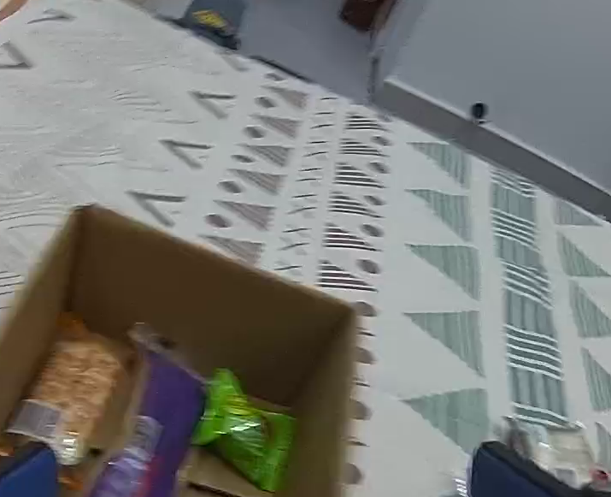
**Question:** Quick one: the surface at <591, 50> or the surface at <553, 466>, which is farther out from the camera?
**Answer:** Depth comparison of the surface at <553, 466> and the surface at <591, 50>: the farther is the surface at <591, 50>.

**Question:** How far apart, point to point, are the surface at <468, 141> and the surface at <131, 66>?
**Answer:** The Euclidean distance from the surface at <468, 141> to the surface at <131, 66> measures 4.1 feet.

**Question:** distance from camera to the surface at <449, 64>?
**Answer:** Relative to the camera, the surface at <449, 64> sits at a depth of 5.2 feet.

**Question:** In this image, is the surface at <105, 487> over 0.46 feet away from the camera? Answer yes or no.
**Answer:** Yes

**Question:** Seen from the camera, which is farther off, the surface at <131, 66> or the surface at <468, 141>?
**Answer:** When the surface at <131, 66> and the surface at <468, 141> are compared by camera distance, the farther is the surface at <468, 141>.

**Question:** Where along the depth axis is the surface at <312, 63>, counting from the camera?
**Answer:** Measured from the camera, the surface at <312, 63> is 5.6 feet away.

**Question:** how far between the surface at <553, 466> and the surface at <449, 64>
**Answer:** Between the surface at <553, 466> and the surface at <449, 64>, the distance is 4.5 feet.

